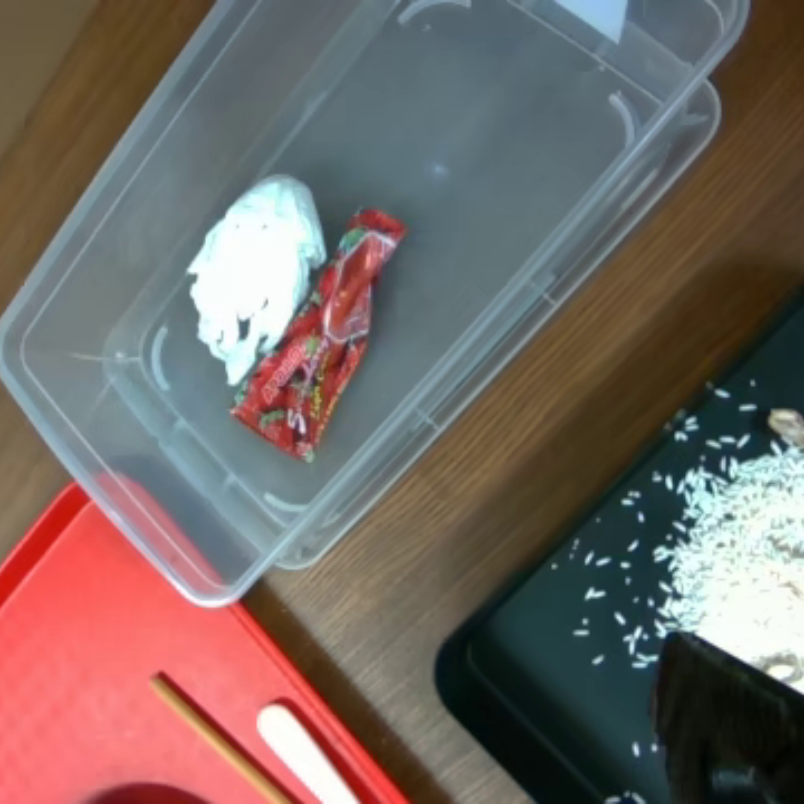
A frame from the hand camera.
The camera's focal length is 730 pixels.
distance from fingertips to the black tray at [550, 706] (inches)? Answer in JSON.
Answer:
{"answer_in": 12.1}
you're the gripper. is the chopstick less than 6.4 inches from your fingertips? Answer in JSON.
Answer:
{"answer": false}
